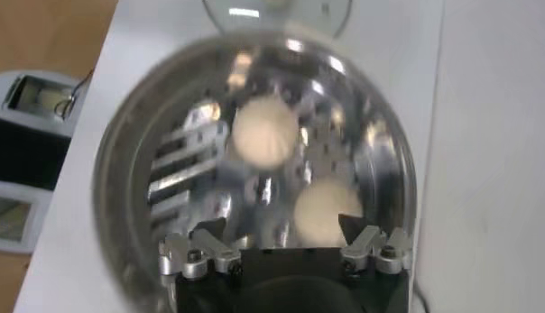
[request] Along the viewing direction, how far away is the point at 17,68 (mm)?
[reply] 1226 mm
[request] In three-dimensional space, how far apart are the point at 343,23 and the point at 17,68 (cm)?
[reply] 136.2 cm
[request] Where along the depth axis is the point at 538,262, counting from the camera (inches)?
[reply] 20.9 in
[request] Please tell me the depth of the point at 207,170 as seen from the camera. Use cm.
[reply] 34.4 cm
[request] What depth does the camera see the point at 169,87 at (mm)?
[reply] 309 mm
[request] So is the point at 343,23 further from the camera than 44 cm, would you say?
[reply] yes
